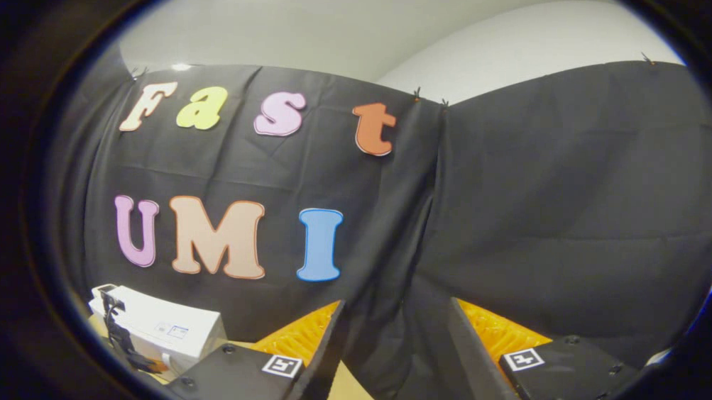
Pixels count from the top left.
Is it the surface at column 507, row 298 or the surface at column 301, row 64 that's closer to the camera?
Of the two, the surface at column 507, row 298 and the surface at column 301, row 64, the one nearest the camera is the surface at column 507, row 298.
Let me know the depth of the surface at column 470, row 298.
The scene depth at the surface at column 470, row 298 is 0.625 metres.
Let me know the depth of the surface at column 469, row 74.
The distance from the camera to the surface at column 469, row 74 is 1.022 metres.
From where this photo was taken, how far away is the surface at column 514, row 176?
The estimated depth of the surface at column 514, row 176 from the camera is 0.619 metres.
Who's farther from the camera here, the surface at column 576, row 206 or the surface at column 392, row 79?
As for the surface at column 576, row 206 and the surface at column 392, row 79, the farther away is the surface at column 392, row 79.
How far is the surface at column 301, row 64 away from the surface at column 576, row 206?
The actual distance between the surface at column 301, row 64 and the surface at column 576, row 206 is close to 2.508 metres.
